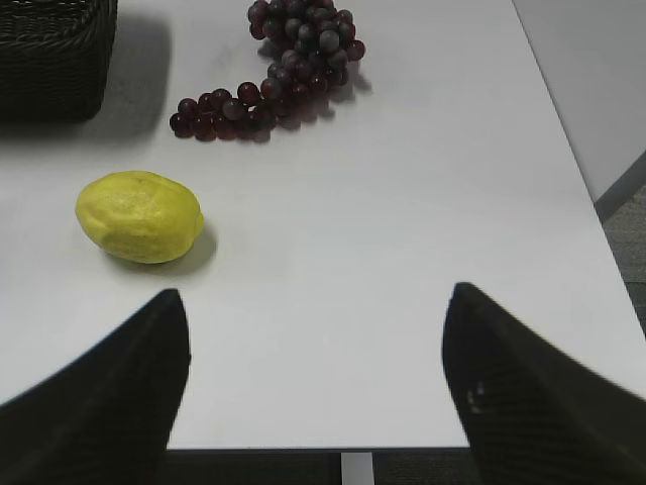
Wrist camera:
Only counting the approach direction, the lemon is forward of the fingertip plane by 20.3 centimetres.
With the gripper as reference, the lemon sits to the left.
